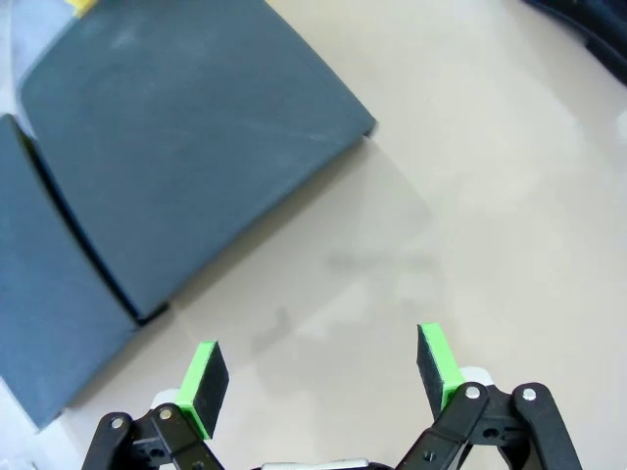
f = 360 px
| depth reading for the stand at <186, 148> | 9 inches |
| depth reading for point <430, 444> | 3 inches |
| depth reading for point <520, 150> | 10 inches |
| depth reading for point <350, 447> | 10 inches |
